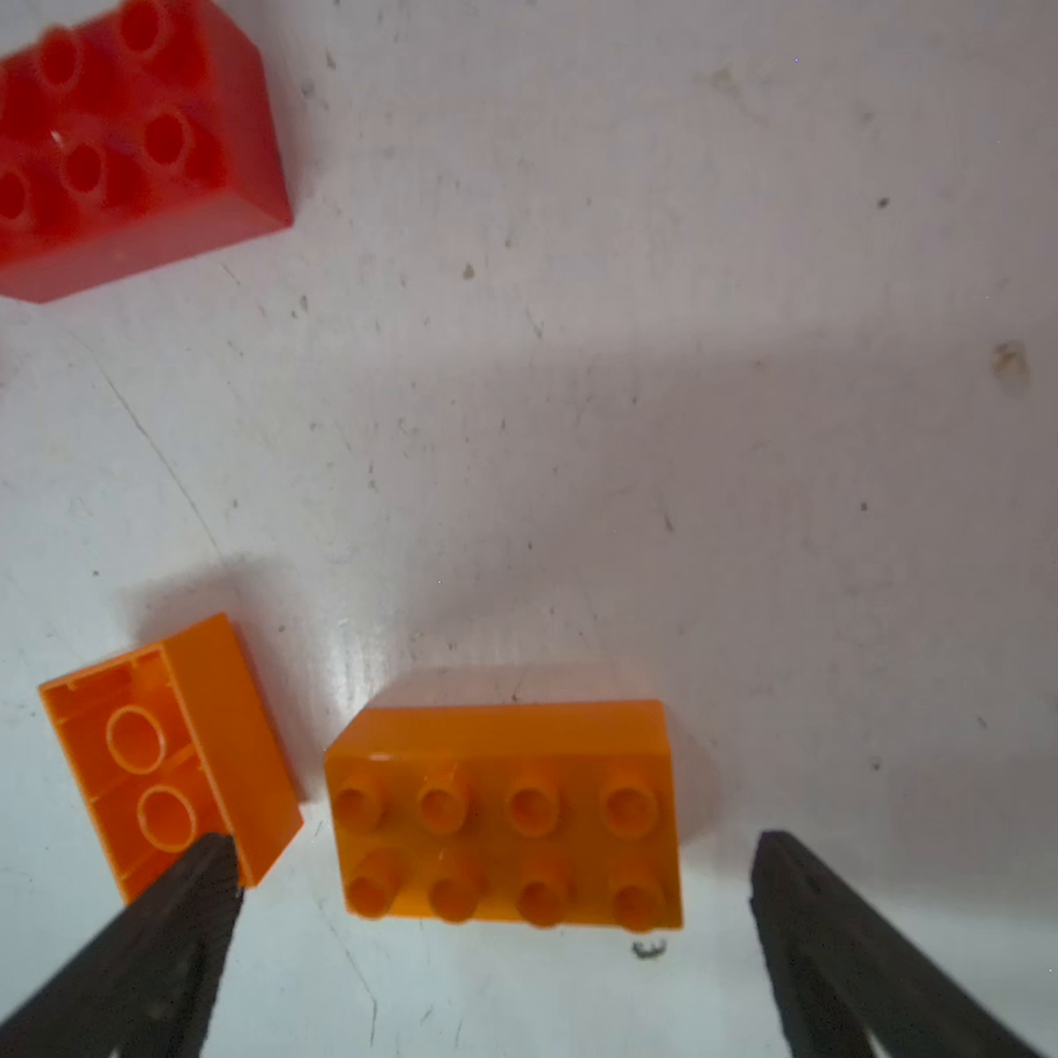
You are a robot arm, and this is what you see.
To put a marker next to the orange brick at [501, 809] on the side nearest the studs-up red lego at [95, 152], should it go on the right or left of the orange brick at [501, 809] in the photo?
left
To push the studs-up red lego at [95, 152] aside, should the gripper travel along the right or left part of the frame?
left
